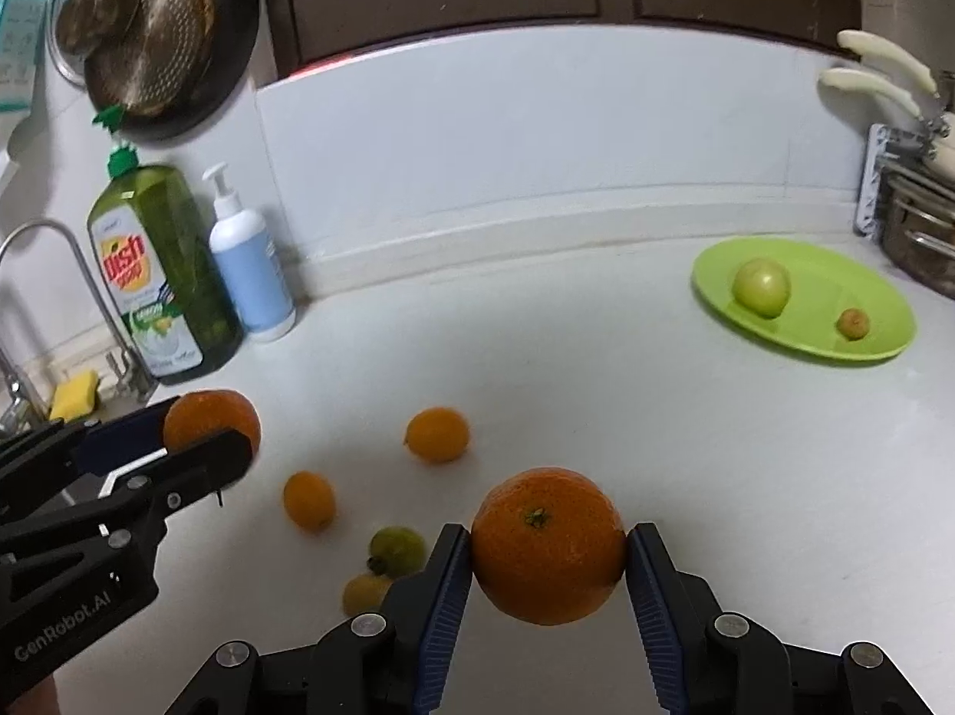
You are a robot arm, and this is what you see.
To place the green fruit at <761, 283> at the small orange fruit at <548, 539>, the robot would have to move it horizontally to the left in the image.
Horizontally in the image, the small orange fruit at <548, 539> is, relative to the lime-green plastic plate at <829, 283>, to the left.
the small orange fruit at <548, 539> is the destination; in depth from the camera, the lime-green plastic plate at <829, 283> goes closer
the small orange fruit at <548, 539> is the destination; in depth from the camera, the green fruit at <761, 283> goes closer
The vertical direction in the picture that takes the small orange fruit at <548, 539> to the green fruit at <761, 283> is up.
